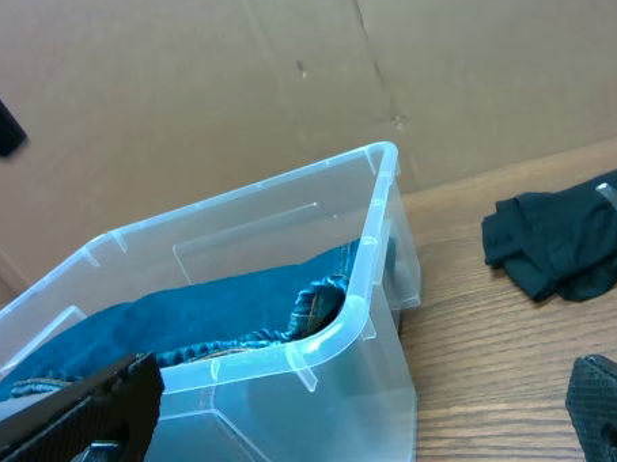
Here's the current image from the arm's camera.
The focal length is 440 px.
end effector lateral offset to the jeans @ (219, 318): Left 13.7cm.
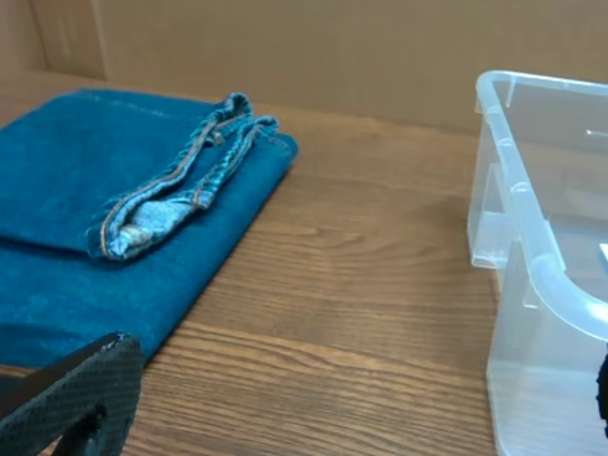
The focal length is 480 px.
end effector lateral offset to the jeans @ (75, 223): Left 18.3cm.
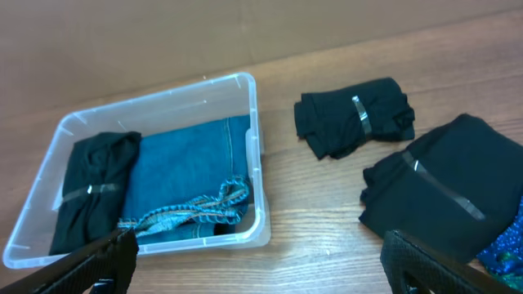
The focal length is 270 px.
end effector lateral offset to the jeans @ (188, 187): Left 12.4cm.
